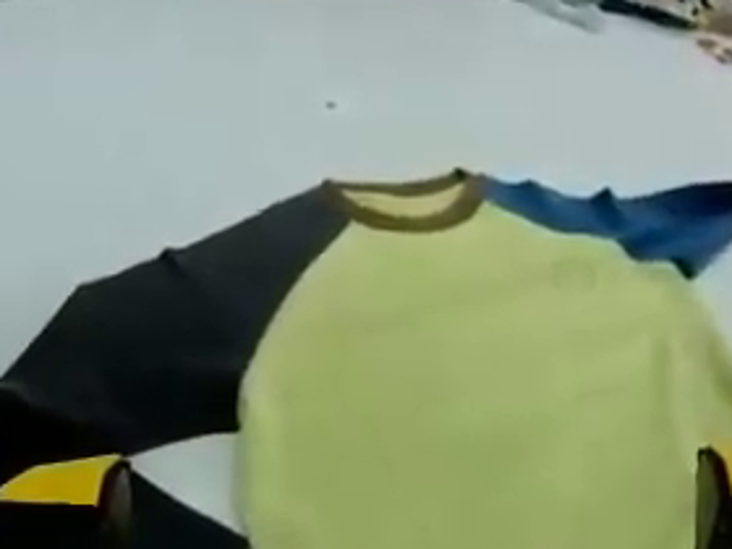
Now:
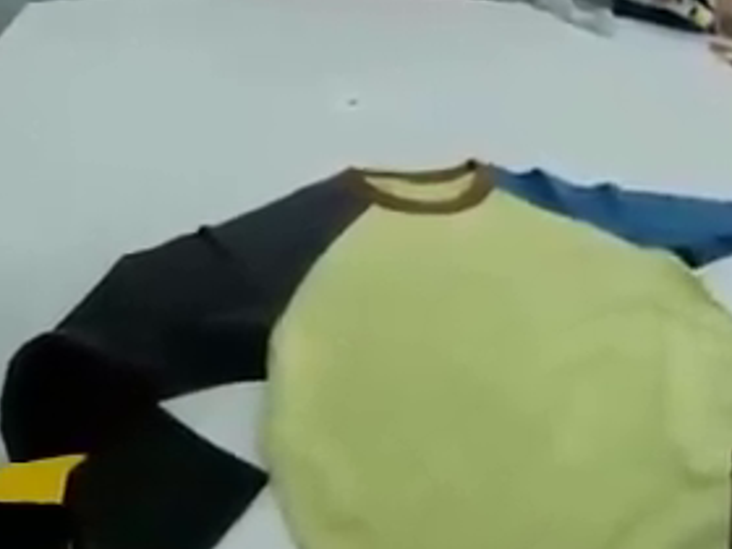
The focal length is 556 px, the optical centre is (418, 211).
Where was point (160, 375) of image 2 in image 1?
[124, 425]
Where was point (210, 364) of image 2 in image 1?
[177, 414]
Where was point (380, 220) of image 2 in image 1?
[360, 240]
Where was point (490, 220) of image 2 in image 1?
[479, 237]
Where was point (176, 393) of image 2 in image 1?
[141, 448]
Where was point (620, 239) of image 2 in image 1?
[618, 254]
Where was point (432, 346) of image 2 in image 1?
[421, 385]
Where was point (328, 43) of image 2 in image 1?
[304, 41]
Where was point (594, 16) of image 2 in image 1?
[581, 12]
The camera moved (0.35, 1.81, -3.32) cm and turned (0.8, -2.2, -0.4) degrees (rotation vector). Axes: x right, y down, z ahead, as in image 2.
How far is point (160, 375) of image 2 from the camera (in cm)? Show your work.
In image 1: (124, 425)
Lens distortion: too large to triangulate
Depth by eye ≈ 26.2 cm
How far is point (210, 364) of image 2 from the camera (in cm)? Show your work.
In image 1: (177, 414)
Lens distortion: too large to triangulate
Depth by eye ≈ 28.0 cm
